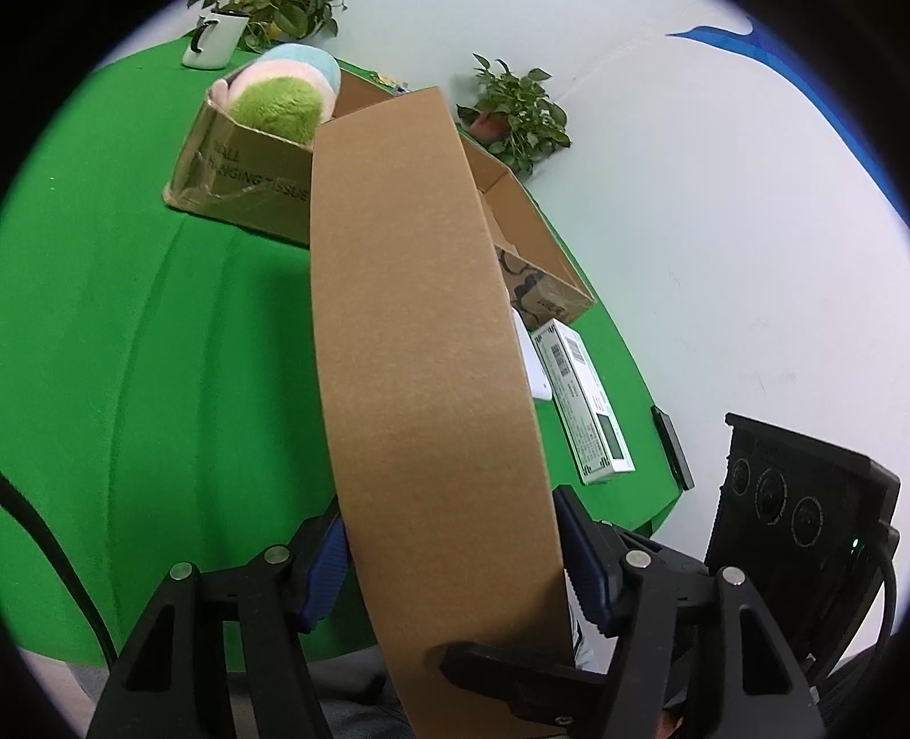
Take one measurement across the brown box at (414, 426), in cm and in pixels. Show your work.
Physical size ≈ 5.8 cm
Endpoints: (328, 443), (532, 403)
Size in pixels = √((532 − 328)² + (443 − 403)²) = 208 px
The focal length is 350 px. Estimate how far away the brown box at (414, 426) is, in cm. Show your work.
Distance = focal length × physical size ÷ size in pixels = 350 × 5.8 ÷ 208 = 9.8 cm
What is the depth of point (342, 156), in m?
0.10
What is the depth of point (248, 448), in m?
0.13
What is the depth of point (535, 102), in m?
0.94
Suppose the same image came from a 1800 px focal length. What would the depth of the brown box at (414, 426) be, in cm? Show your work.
Distance = focal length × physical size ÷ size in pixels = 1800 × 5.8 ÷ 208 = 50.2 cm
